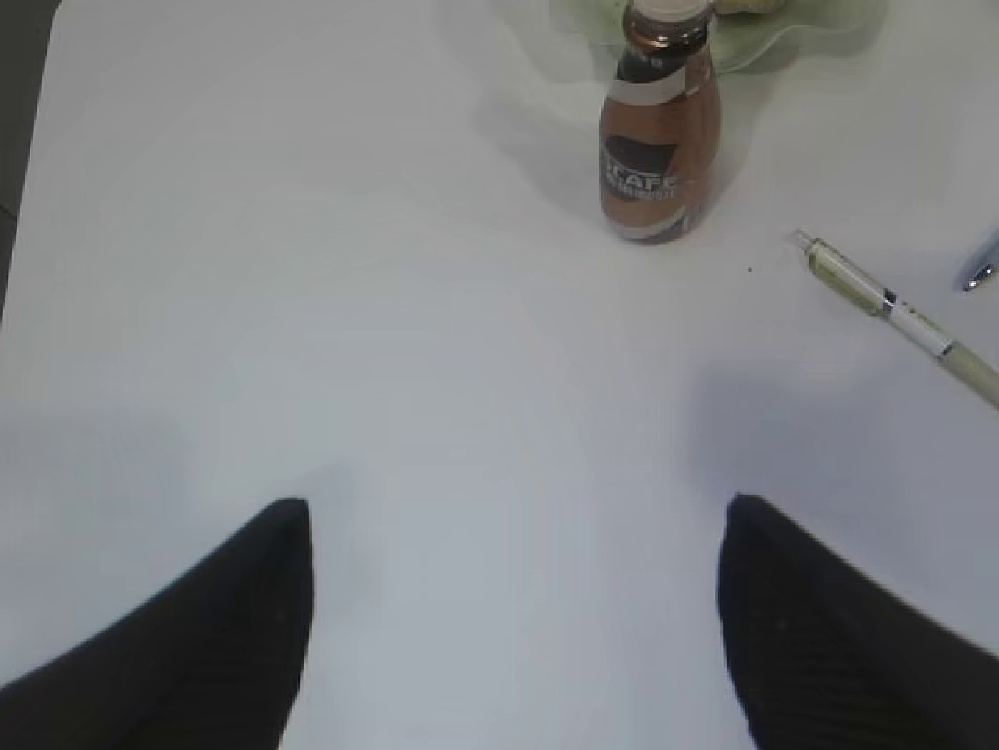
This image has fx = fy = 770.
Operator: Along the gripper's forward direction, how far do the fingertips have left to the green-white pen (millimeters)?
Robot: around 294 millimetres
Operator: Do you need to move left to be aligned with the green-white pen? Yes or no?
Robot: no
